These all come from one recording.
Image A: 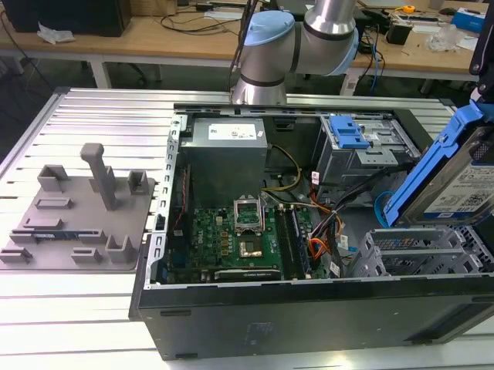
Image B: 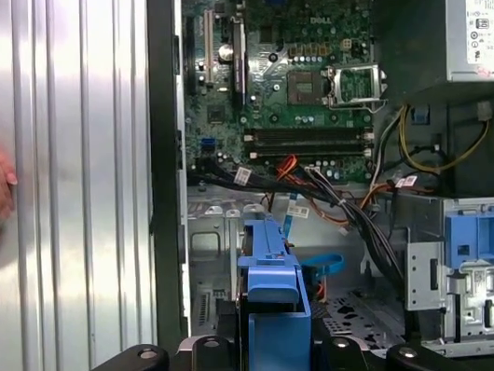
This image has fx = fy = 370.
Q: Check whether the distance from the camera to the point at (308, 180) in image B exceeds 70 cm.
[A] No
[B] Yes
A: A
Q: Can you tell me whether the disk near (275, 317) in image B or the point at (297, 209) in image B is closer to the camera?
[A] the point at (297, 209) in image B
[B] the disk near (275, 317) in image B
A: B
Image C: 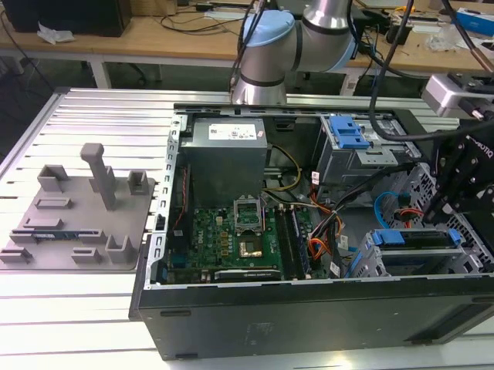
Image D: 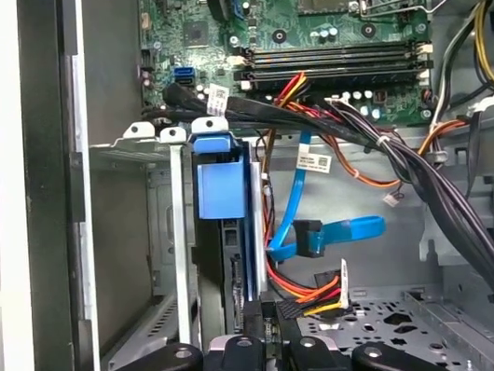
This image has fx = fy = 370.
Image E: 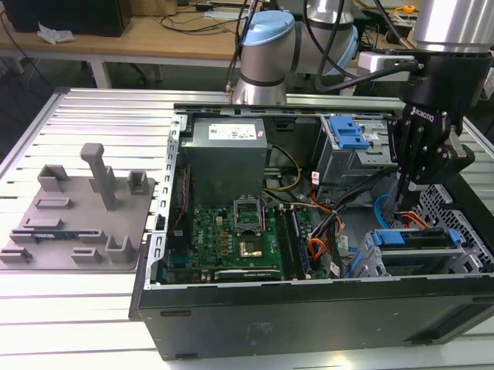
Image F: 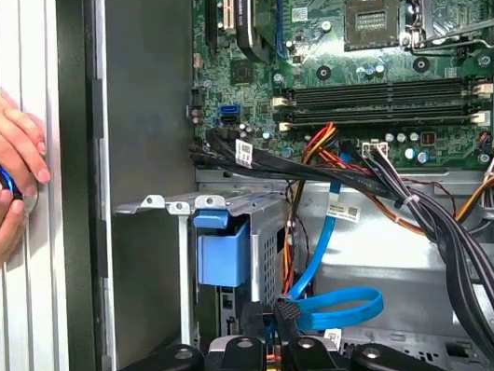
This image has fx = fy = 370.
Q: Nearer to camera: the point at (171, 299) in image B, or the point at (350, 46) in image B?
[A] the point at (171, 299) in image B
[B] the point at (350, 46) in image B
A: A
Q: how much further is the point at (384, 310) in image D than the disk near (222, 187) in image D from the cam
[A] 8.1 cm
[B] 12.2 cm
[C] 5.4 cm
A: B
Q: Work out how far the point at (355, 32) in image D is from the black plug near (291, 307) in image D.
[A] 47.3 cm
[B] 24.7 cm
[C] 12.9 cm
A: B
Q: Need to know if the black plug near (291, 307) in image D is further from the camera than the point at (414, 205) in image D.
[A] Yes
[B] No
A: B
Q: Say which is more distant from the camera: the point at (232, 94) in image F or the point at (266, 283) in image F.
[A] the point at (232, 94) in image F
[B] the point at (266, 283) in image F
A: A
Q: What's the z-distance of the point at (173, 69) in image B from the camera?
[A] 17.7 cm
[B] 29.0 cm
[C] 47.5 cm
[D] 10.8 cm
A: B
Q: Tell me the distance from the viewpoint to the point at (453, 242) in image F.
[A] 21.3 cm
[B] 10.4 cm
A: A
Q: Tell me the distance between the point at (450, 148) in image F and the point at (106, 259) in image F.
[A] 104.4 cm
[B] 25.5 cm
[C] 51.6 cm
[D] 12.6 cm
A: B
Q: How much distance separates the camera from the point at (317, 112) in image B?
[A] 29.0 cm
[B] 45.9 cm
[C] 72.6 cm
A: B
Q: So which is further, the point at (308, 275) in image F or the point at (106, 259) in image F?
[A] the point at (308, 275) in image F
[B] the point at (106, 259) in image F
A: A
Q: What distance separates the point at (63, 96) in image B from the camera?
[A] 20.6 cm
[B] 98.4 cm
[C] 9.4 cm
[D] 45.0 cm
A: D
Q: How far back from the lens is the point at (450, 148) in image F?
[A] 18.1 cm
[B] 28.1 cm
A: B
